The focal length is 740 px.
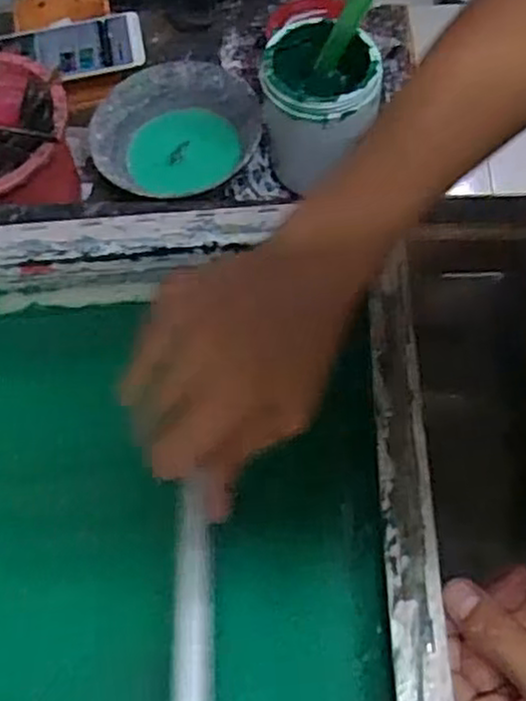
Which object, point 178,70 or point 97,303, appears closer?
point 97,303

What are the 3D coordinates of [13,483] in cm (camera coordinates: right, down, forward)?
(-13.7, 7.2, 43.3)

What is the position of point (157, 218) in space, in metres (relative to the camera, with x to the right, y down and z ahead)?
(-0.065, -0.083, 0.455)

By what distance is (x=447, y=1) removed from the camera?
6.004ft

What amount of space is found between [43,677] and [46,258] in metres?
0.225

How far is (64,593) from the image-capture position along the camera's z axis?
0.409 meters

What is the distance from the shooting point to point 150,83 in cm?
69.9

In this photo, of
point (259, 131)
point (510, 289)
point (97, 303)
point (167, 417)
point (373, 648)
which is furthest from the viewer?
point (259, 131)

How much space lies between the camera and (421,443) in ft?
1.253

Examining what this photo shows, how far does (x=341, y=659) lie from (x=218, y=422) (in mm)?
143

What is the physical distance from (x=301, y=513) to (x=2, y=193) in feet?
1.159

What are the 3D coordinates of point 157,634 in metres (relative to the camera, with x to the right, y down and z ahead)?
(-0.051, 0.136, 0.388)

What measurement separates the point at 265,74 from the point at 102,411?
308mm

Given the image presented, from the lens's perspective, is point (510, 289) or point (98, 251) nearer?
point (98, 251)

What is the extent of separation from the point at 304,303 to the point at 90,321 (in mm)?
190

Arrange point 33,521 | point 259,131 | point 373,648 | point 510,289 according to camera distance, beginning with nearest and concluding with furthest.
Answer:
point 373,648
point 33,521
point 510,289
point 259,131

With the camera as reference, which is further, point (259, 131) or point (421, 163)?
point (259, 131)

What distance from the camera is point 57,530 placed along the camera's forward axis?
41.9 cm

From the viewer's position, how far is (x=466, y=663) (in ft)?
1.216

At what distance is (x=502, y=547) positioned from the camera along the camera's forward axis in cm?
55.1

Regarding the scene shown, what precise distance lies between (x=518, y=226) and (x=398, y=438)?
210 millimetres

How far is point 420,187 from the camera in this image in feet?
1.161

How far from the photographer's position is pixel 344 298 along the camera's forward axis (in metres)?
0.334
